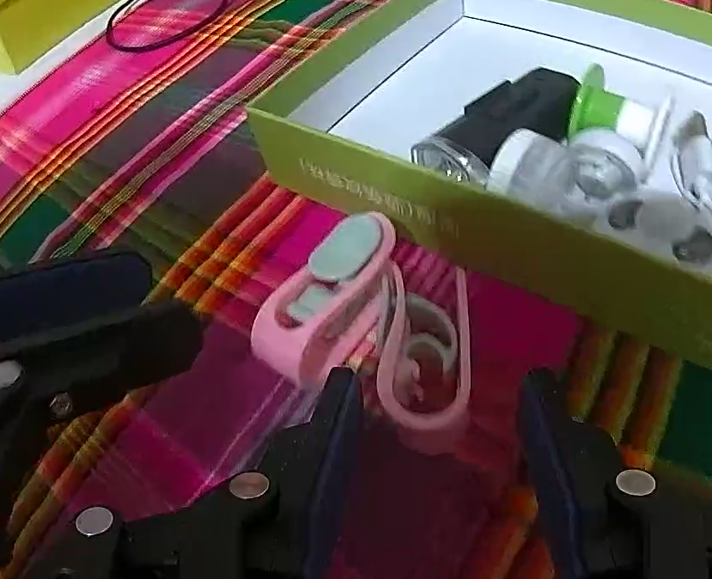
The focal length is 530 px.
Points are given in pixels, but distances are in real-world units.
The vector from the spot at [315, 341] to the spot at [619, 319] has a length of 7.9 centimeters.
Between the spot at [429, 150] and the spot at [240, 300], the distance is 7.6 centimeters.
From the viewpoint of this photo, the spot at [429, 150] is 16.0 centimeters away.
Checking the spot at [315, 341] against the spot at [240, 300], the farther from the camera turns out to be the spot at [240, 300].
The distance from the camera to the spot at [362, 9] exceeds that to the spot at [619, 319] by 14.4 centimeters.
